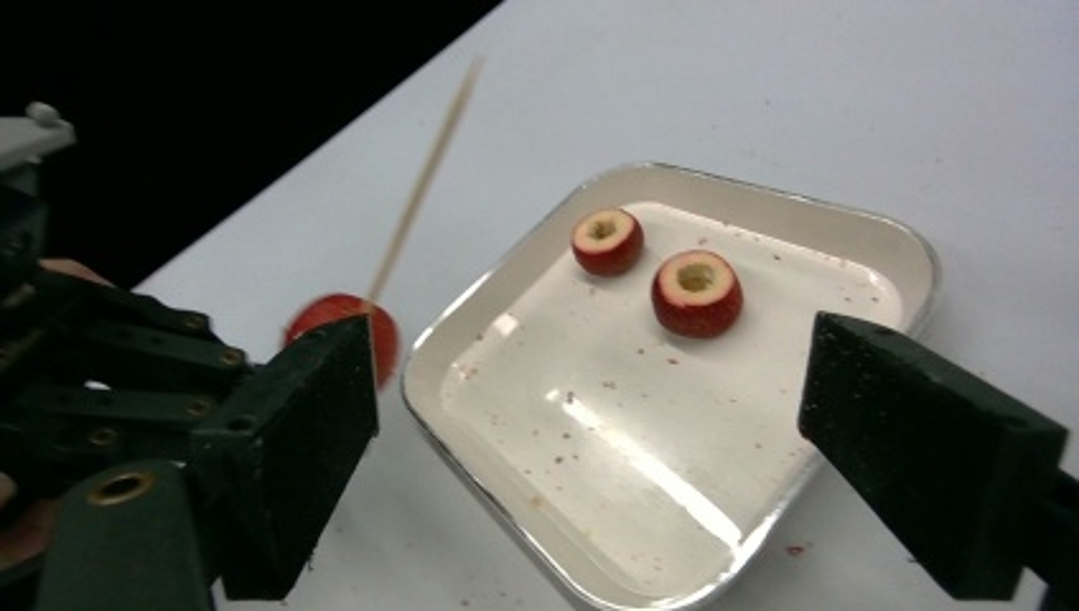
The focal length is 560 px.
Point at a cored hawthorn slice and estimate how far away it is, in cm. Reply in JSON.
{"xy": [696, 283], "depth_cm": 19.6}
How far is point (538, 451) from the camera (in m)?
0.19
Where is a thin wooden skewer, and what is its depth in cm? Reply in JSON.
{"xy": [459, 105], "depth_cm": 42.4}
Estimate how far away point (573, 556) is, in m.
0.16
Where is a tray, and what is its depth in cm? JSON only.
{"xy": [612, 426], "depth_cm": 18.7}
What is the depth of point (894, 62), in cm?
25.6
